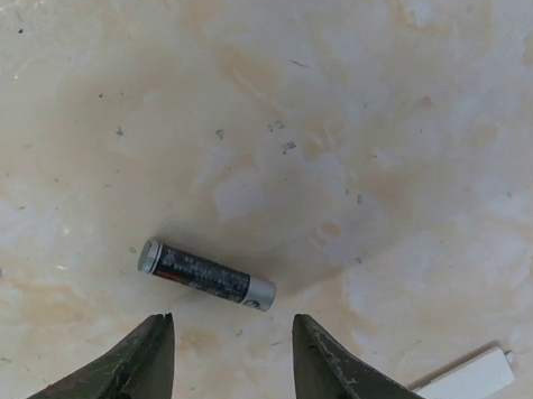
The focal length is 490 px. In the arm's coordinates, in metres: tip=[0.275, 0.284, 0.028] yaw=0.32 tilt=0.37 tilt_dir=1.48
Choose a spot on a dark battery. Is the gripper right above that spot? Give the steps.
Dark battery: pixel (167, 262)
Spot straight below the gripper: (224, 301)
Error right in the image ≈ -0.016 m
Error up in the image ≈ 0.020 m
Image right, in the arm's axes = (cos(yaw), sin(yaw)) = (cos(0.32), sin(0.32)) = (0.949, 0.315)
Image up, in the arm's axes = (-sin(yaw), cos(yaw)) = (-0.315, 0.949)
Move = error right × image right + error up × image up = -0.016 × (0.949, 0.315) + 0.020 × (-0.315, 0.949) = (-0.021, 0.014) m
Target = tip + move = (0.275, 0.284) + (-0.021, 0.014) = (0.254, 0.298) m
Length of the move = √((-0.021)² + 0.014²) = 0.025 m
Lined up (within 0.02 m)? 0.025 ≥ 0.02, so no
